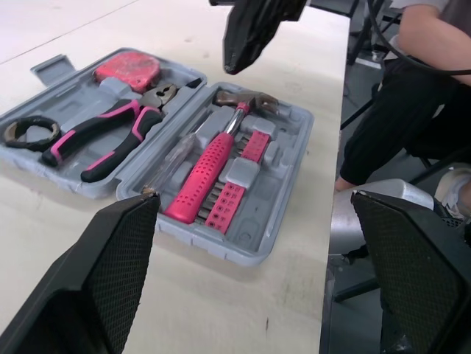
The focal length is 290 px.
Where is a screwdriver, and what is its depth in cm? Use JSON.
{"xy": [184, 209], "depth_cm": 20.5}
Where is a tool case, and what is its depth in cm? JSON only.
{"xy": [72, 99], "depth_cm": 28.3}
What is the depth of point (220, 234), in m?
0.196
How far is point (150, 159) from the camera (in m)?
0.235
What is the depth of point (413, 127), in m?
0.801
